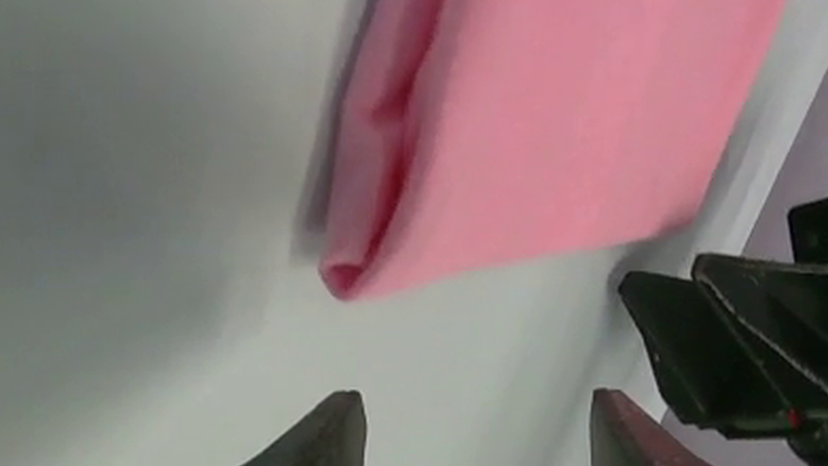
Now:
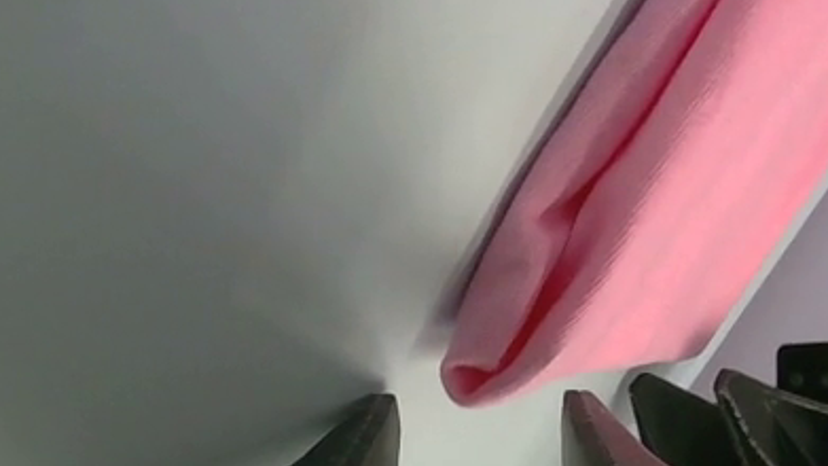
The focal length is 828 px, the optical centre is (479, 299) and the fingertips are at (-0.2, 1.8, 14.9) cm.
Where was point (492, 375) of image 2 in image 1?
[362, 270]
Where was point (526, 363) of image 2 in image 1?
[386, 254]
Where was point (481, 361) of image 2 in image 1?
[349, 258]
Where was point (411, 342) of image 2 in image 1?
[287, 250]
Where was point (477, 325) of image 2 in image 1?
[338, 225]
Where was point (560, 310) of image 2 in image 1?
[405, 204]
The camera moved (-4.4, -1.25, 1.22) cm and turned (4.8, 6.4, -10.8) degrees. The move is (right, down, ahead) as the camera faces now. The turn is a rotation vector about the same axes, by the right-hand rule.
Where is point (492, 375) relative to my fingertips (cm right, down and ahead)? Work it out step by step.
In image 1: (362, 270)
Lens distortion: small
Without the rotation = (362, 270) rotated by (-4.8, -6.4, 10.8) degrees = (267, 308)
Parallax in x = 267 - 492 = -225 px
Pixels from centre = 267 - 479 = -212 px
Depth = (focal length * move right - pixels from centre * move ahead) / parallax = (828 * (-4.4) - (-212) * 1.22) / (-225) = (-3643.2 - (-258.64)) / (-225) = -3384.56 / (-225) = 15.0 cm
Right of the camera = (x - centre x) * depth / focal length = (492 - 479) * 15.0 / 828 = 0.2 cm
Down from the camera = (y - centre y) * depth / focal length = (375 - 299) * 15.0 / 828 = 1.4 cm
Offset = (right, down, depth) - fingertips = (0.2, 1.4, 15.0) - (-0.2, 1.8, 14.9) = (0.4, -0.4, 0.1) cm
Between the fingers? yes
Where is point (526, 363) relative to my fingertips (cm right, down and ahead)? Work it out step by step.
In image 1: (386, 254)
Lens distortion: small
Without the rotation = (386, 254) rotated by (-4.8, -6.4, 10.8) degrees = (295, 297)
Parallax in x = 295 - 526 = -231 px
Pixels from centre = 295 - 479 = -184 px
Depth = (focal length * move right - pixels from centre * move ahead) / parallax = (828 * (-4.4) - (-184) * 1.22) / (-231) = (-3643.2 - (-224.48)) / (-231) = -3418.72 / (-231) = 14.8 cm
Right of the camera = (x - centre x) * depth / focal length = (526 - 479) * 14.8 / 828 = 0.8 cm
Down from the camera = (y - centre y) * depth / focal length = (363 - 299) * 14.8 / 828 = 1.1 cm
Offset = (right, down, depth) - fingertips = (0.8, 1.1, 14.8) - (-0.2, 1.8, 14.9) = (1.0, -0.7, -0.1) cm
Between the fingers? yes
